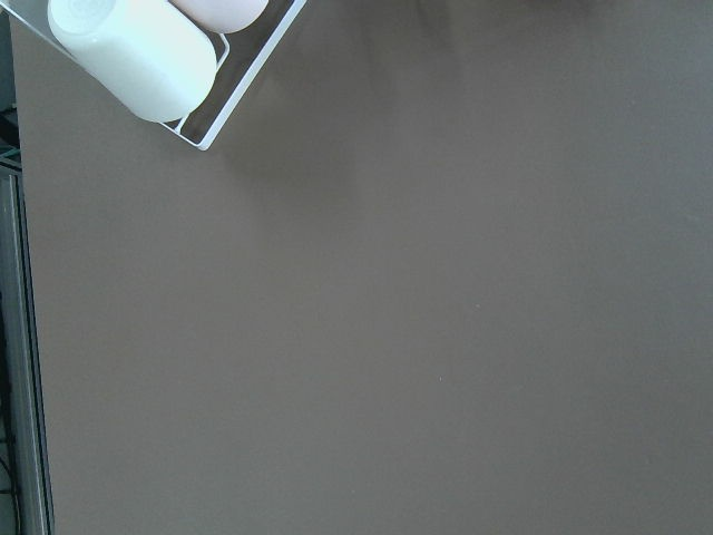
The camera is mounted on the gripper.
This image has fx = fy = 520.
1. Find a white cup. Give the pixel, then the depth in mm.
(134, 50), 306 millimetres
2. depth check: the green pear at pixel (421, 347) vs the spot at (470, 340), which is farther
can't see any green pear
